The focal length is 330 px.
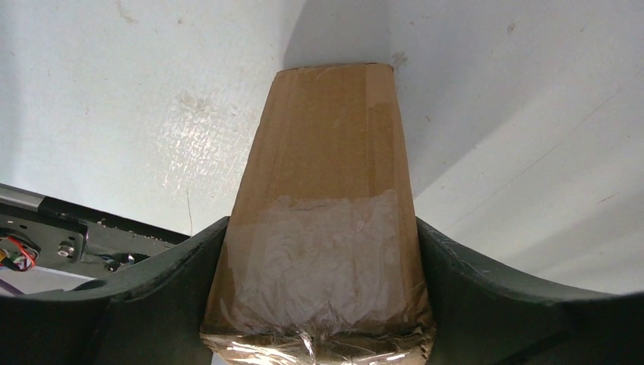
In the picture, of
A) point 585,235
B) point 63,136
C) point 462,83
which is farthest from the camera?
point 585,235

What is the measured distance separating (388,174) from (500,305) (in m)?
0.074

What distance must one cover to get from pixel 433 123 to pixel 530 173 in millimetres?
120

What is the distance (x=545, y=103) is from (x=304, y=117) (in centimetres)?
19.8

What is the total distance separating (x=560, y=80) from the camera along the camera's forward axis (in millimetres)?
232

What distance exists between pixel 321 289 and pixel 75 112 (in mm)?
241

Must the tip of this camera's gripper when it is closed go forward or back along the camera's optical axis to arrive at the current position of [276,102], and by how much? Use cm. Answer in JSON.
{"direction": "forward", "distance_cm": 2.9}

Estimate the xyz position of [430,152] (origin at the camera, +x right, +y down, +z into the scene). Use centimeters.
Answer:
(9.0, -2.6, 27.7)

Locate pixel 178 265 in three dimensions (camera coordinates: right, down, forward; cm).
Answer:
(-4.1, 2.3, 9.0)

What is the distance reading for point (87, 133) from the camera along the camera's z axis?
0.822 feet

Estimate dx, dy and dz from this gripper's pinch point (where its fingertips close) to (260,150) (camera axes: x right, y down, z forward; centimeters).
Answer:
(-2.7, -3.3, 0.2)

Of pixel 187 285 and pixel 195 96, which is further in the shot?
pixel 195 96

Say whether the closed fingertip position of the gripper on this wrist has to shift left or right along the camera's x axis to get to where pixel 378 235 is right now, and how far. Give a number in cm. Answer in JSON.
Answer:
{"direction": "right", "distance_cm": 2.2}

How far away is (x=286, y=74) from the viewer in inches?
7.77

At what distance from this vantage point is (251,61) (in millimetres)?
214

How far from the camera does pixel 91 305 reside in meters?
0.056

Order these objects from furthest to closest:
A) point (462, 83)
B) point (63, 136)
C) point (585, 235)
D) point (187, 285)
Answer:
point (585, 235) > point (63, 136) > point (462, 83) > point (187, 285)

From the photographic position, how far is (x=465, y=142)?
0.270 metres

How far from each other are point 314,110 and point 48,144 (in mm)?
232

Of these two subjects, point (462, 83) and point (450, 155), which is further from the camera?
point (450, 155)

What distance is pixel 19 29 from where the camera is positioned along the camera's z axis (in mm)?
195

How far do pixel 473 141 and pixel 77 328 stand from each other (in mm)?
277

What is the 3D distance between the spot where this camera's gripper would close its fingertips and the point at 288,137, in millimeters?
42

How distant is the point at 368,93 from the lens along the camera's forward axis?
175 millimetres

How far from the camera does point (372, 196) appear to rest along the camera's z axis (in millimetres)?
126

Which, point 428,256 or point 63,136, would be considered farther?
point 63,136

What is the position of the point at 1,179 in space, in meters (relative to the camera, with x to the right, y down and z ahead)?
(-0.282, -0.003, 0.283)
